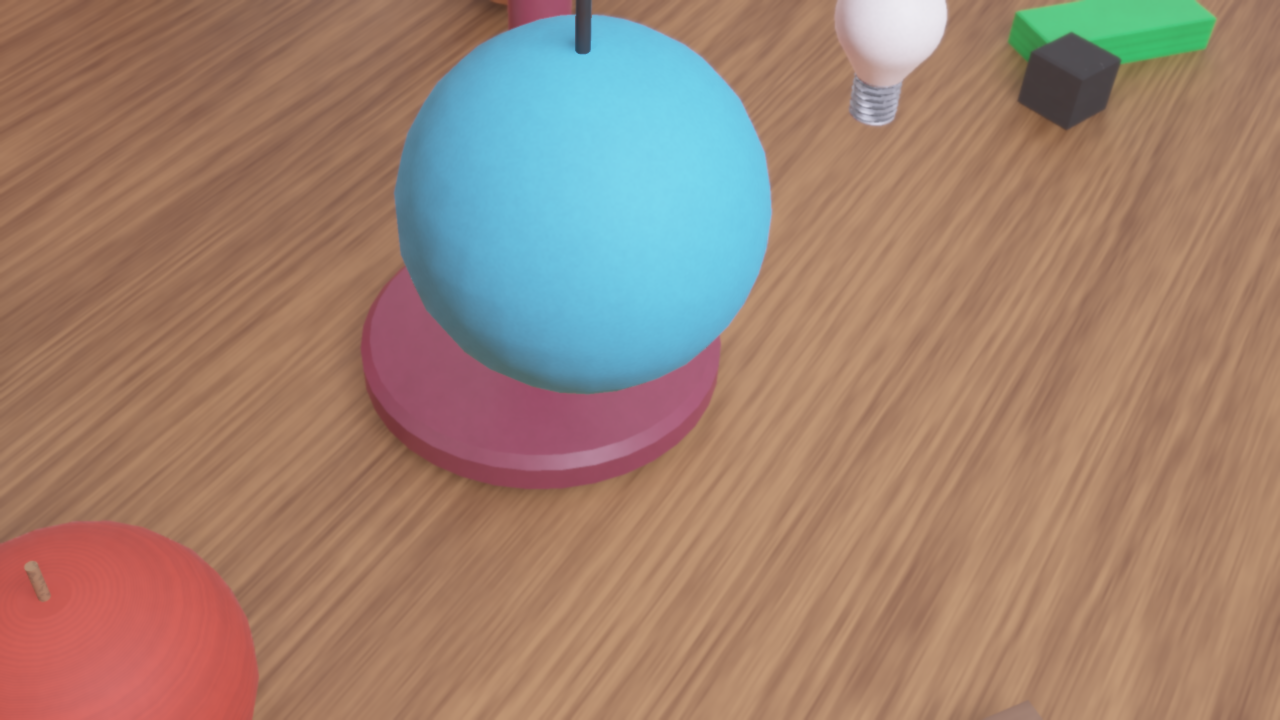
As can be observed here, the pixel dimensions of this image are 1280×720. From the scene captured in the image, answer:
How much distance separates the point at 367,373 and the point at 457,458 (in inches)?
1.68

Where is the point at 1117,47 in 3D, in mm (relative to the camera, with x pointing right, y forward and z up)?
(194, 560, 127)

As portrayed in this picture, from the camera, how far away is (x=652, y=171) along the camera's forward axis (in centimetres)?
21.6

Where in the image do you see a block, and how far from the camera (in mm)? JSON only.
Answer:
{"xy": [1118, 27], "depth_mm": 559}

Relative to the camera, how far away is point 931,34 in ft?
1.047

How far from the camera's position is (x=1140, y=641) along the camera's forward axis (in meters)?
0.365

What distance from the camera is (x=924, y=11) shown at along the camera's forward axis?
31.6 centimetres

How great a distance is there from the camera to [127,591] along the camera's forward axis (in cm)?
28.3

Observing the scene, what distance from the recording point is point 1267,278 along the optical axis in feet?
1.556

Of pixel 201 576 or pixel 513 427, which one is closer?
pixel 201 576

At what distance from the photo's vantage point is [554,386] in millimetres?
239

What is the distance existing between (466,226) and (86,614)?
0.410ft

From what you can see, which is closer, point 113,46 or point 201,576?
point 201,576

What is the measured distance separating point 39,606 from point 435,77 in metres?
0.310

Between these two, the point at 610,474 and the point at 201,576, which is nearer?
the point at 201,576

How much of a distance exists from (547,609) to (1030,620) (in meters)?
0.129

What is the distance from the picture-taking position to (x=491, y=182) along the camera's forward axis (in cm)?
21.7

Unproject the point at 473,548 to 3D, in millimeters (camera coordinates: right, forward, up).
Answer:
(-45, 377, -51)

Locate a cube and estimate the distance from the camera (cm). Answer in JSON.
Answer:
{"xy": [1068, 80], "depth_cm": 52.0}
